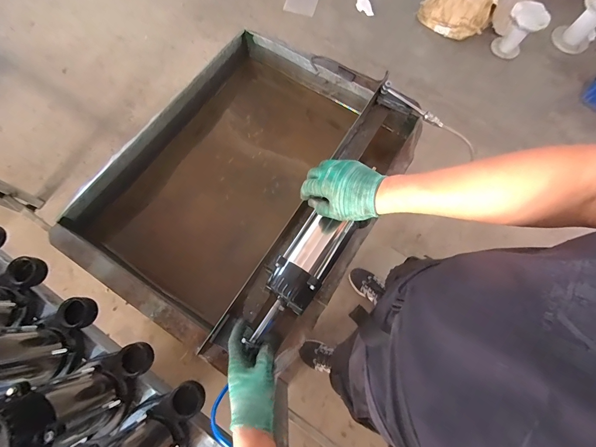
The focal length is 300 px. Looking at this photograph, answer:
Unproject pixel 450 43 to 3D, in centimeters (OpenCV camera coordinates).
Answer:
(96.5, -113.6, 188.4)

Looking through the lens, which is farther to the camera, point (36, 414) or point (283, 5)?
point (283, 5)

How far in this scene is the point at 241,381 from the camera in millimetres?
449

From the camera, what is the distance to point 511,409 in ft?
0.652

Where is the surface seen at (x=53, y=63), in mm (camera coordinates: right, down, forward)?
(-1427, -933, 1744)

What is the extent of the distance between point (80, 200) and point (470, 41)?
2256 mm

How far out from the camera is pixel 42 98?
1.688 meters

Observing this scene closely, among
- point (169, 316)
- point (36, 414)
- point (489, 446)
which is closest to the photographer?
point (489, 446)

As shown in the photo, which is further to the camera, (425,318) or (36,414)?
(36,414)

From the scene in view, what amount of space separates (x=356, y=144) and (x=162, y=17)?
2116 mm

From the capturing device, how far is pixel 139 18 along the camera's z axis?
6.764 ft

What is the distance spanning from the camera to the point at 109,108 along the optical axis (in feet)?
5.587

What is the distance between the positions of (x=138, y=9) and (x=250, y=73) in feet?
5.867

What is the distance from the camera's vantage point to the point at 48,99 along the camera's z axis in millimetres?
1688

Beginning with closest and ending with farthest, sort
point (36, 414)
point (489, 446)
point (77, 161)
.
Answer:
point (489, 446), point (36, 414), point (77, 161)

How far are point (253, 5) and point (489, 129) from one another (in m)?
1.721

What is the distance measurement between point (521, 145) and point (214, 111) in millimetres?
1752

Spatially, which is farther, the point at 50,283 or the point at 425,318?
the point at 50,283

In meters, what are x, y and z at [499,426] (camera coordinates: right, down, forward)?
(0.135, 0.136, 0.200)

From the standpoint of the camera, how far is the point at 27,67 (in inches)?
67.33

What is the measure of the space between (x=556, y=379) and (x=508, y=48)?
2305 mm

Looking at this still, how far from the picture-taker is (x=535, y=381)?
19.4 cm

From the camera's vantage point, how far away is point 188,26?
198.1cm
